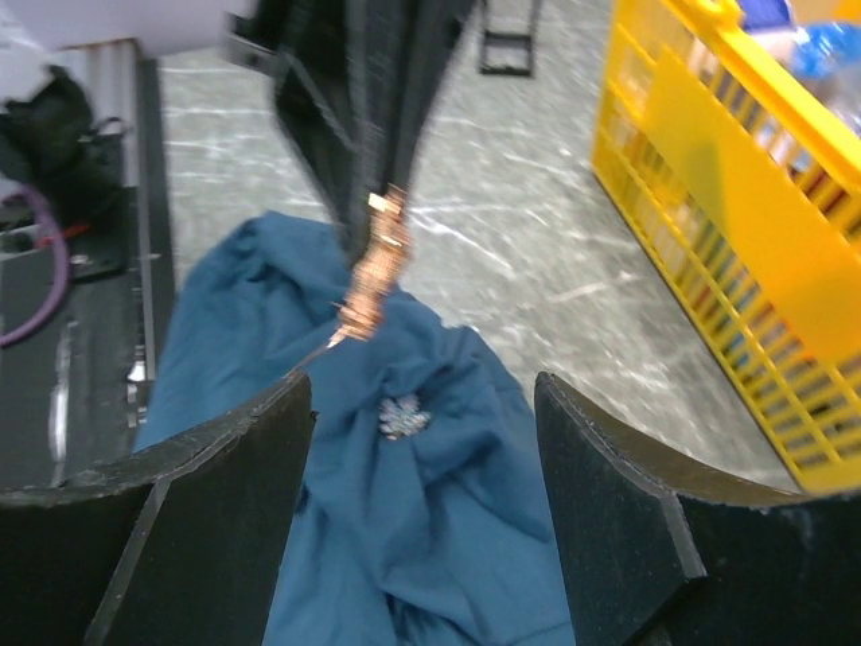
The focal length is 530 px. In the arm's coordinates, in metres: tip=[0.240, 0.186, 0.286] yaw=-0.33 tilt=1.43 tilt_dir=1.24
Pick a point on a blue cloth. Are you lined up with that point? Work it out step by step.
Blue cloth: pixel (423, 544)
Where the gripper would land, going straight down: (427, 538)
Error right in the image ≈ -0.003 m
Error up in the image ≈ -0.003 m
Image right, in the arm's axes = (cos(yaw), sin(yaw)) = (cos(-0.33), sin(-0.33)) = (0.946, -0.324)
Image up, in the arm's axes = (-sin(yaw), cos(yaw)) = (0.324, 0.946)
Move = error right × image right + error up × image up = -0.003 × (0.946, -0.324) + (-0.003) × (0.324, 0.946) = (-0.004, -0.002) m
New position = tip + move = (0.240, 0.186) + (-0.004, -0.002) = (0.236, 0.184) m
Length of the move = √((-0.004)² + (-0.002)²) = 0.004 m
Lined up (within 0.02 m)? 0.004 < 0.02, so yes
